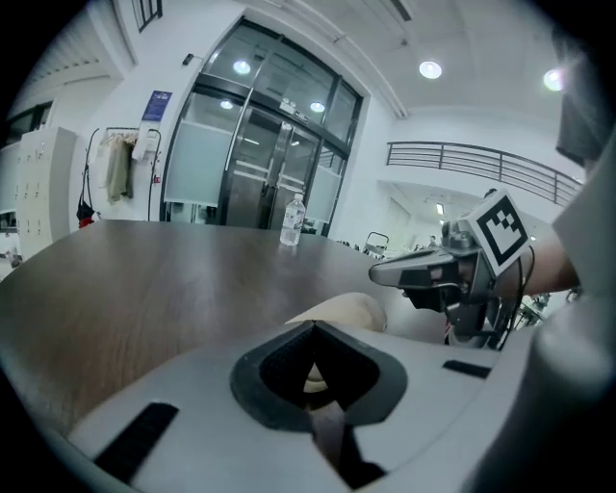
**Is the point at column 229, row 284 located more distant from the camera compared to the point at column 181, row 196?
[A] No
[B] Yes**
A

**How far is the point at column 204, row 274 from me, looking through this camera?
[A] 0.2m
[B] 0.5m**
A

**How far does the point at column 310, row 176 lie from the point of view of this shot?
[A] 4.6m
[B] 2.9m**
B

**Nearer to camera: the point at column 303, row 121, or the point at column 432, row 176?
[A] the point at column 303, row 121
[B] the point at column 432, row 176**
A

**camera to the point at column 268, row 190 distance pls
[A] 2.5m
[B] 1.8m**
A

